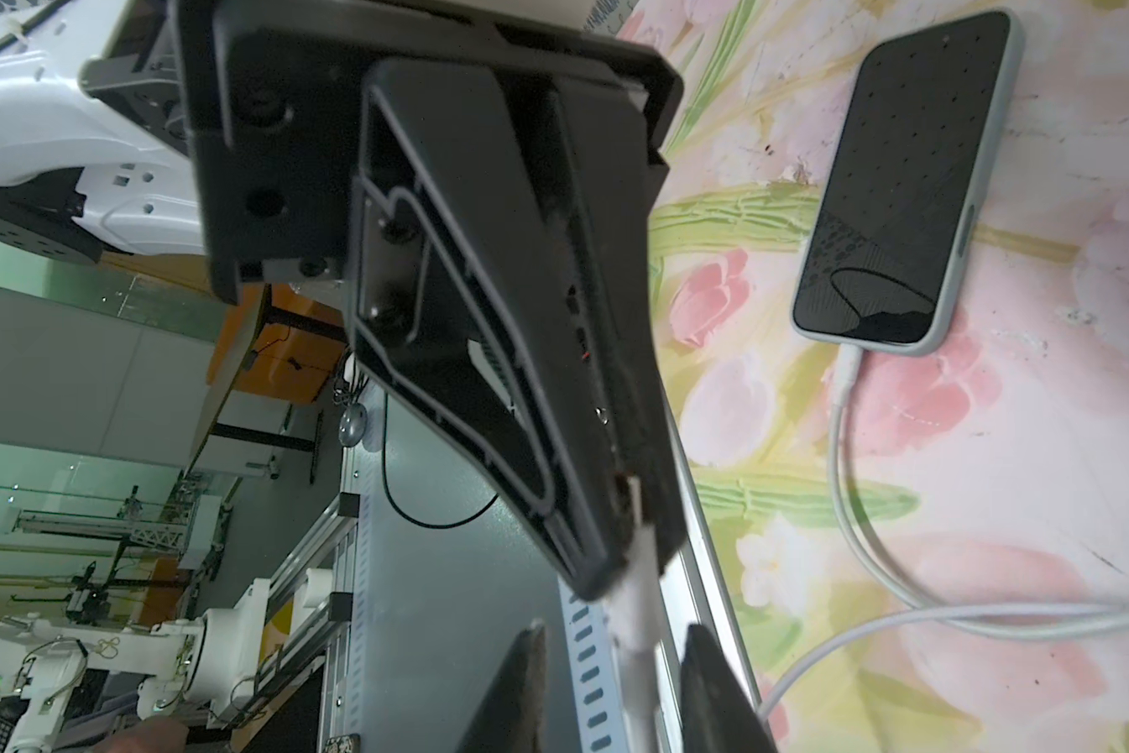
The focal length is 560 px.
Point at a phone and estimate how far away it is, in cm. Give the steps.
Pixel: (884, 257)
Endpoints: (862, 345), (947, 23)
Span in the image = sqrt((947 - 862)^2 + (345 - 23)^2) = 333 px
Physical span ≈ 15.0 cm
Distance = focal length * physical span / span in the image = 560 * 15.0 / 333 = 25.2 cm
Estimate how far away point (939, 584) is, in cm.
21.8
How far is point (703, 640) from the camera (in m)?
0.09
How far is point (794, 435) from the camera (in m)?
0.29
